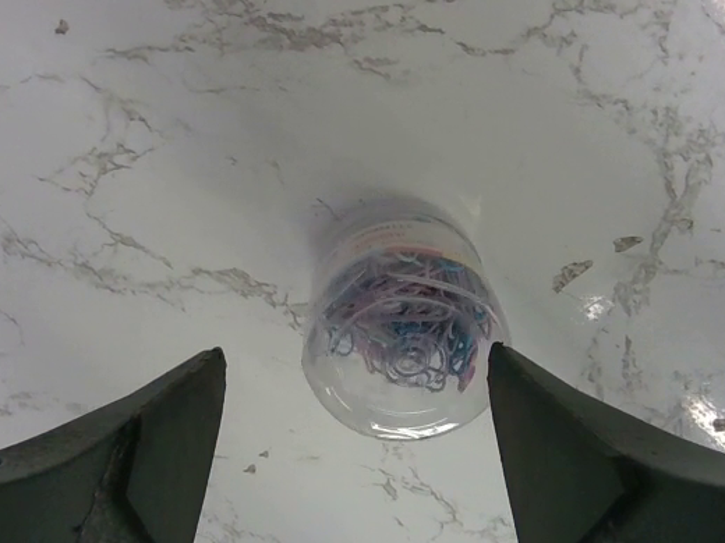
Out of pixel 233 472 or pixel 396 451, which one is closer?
pixel 396 451

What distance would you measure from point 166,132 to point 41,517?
157mm

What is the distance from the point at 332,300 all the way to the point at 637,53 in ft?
0.379

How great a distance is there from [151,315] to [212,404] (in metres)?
0.110

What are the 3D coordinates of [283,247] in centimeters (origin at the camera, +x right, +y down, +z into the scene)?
(-3.0, -0.9, 20.7)

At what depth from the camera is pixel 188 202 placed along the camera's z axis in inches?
8.07

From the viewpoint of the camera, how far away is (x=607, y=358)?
0.677 feet

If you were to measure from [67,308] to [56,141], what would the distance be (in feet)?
0.242

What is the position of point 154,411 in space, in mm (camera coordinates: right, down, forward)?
(-38, 25, 98)

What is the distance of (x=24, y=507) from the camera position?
6.0 cm

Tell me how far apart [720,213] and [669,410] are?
8.1 cm

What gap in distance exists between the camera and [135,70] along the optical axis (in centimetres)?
18.7

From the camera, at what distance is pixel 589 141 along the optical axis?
175 millimetres

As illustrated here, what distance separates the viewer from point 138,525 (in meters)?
0.090

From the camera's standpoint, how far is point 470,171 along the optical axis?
18.4 centimetres

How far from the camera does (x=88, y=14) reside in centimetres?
18.1

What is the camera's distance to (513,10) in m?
0.163

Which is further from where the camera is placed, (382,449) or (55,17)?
(382,449)

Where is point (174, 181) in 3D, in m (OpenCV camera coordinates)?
(-0.069, -0.033, 0.202)

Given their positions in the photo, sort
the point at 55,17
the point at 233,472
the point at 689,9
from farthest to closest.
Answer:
the point at 233,472
the point at 55,17
the point at 689,9

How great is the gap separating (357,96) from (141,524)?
5.46 inches

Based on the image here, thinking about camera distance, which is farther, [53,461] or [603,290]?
[603,290]

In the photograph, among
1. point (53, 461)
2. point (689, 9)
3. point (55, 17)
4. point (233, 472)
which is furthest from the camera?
point (233, 472)
